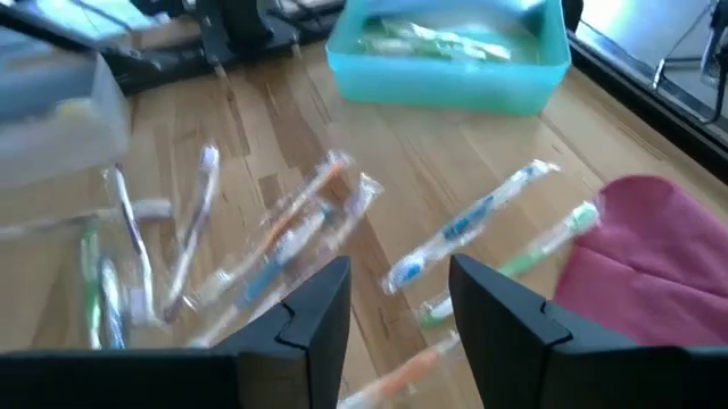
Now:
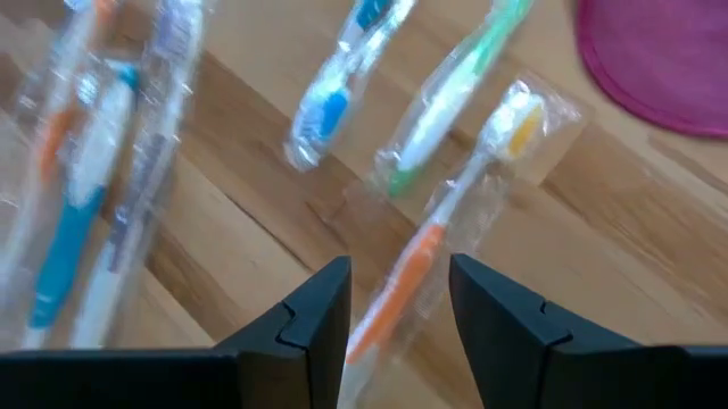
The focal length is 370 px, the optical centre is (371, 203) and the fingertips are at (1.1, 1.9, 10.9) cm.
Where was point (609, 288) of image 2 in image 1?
out of view
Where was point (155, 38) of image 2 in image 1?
[348, 202]
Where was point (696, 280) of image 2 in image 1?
out of view
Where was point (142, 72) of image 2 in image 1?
[333, 213]
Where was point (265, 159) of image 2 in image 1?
[370, 280]
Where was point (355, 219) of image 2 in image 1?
[399, 329]
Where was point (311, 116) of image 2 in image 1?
[400, 270]
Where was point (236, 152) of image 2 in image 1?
[358, 269]
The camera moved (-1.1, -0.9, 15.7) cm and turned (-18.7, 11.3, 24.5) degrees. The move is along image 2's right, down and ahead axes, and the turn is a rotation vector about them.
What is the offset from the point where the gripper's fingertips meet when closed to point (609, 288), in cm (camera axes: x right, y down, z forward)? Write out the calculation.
Match in image 1: out of view, so can't triangulate
Depth ≈ 13.9 cm
Right of the camera = (x - centre x) · depth / focal length = (609 - 371) · 13.9 / 370 = 8.9 cm
Down from the camera = (y - centre y) · depth / focal length = (288 - 203) · 13.9 / 370 = 3.2 cm
From the fingertips = (right, down, depth) - fingertips = (8.9, 3.2, 13.9) - (1.1, 1.9, 10.9) = (7.8, 1.3, 3.0) cm
Between the fingers? no
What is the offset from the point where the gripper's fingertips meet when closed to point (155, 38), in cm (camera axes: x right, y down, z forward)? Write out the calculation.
Match in image 1: (348, 202)
Lens distortion: small
Corrected for the turn = (348, 202) rotated by (18.7, -11.3, -24.5) degrees = (246, 105)
Disparity in x = 246 - 155 = 91 px
Pixels from centre = 246 - 371 = -125 px
Depth = (focal length · move right - pixels from centre · move ahead) / disparity = (370 · (-1.1) - (-125) · 15.7) / 91 = (-407 - (-1962.5)) / 91 = 1555.5 / 91 = 17.1 cm
Right of the camera ≈ -10.2 cm
Down from the camera ≈ -7.7 cm
From the fingertips = (right, down, depth) - fingertips = (-10.2, -7.7, 17.1) - (1.1, 1.9, 10.9) = (-11.3, -9.6, 6.2) cm
Between the fingers? no
